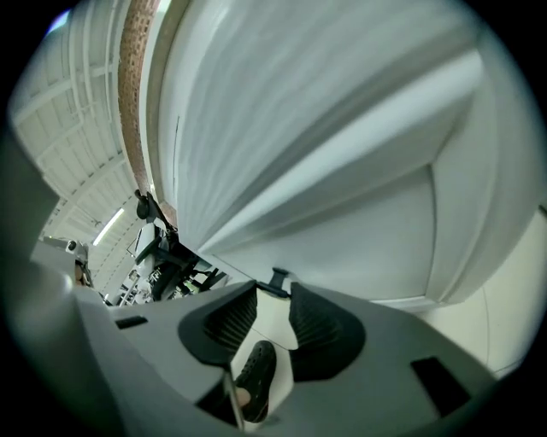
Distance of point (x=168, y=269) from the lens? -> 72.0 cm
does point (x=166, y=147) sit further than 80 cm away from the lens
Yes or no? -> no
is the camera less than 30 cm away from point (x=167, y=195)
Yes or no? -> no
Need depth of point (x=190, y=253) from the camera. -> 85.7 cm
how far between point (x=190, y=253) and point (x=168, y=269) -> 19.1 cm
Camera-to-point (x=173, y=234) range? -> 79.7 cm
